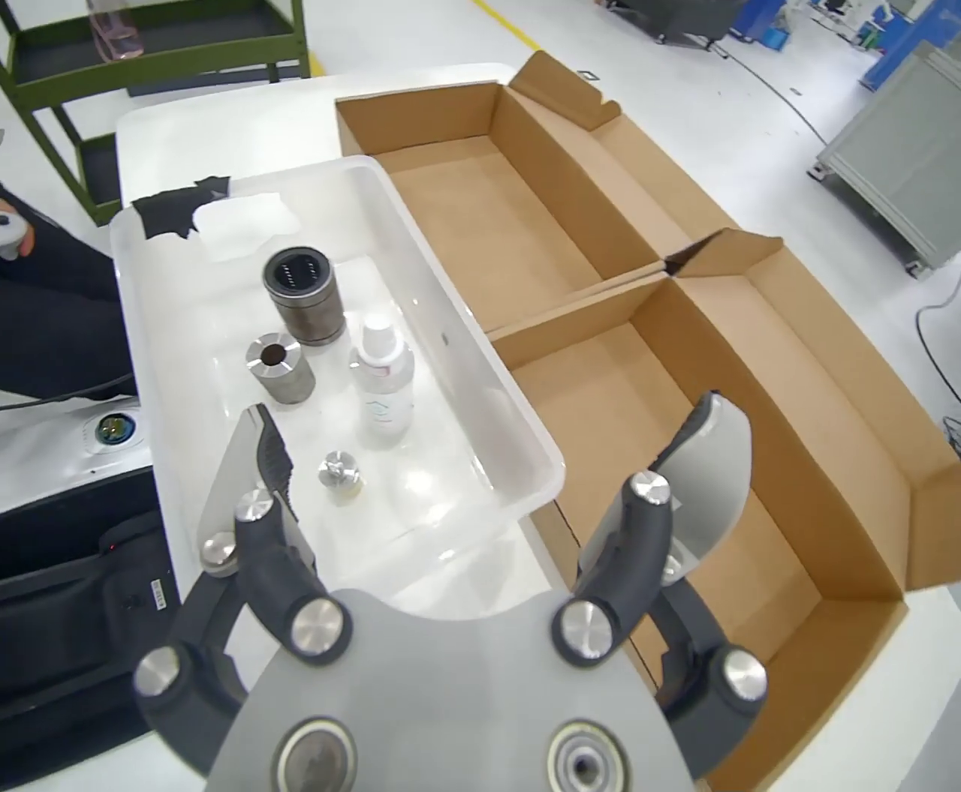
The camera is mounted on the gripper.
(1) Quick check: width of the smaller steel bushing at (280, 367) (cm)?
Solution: roughly 3.5 cm
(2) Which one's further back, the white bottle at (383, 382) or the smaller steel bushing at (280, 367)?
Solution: the smaller steel bushing
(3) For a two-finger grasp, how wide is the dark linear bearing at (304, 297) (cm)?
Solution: roughly 5.0 cm
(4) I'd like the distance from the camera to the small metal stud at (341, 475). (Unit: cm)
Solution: roughly 23.3 cm
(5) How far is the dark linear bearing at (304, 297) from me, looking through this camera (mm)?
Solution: roughly 258 mm
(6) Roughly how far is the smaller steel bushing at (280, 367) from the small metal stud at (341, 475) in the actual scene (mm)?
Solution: roughly 90 mm
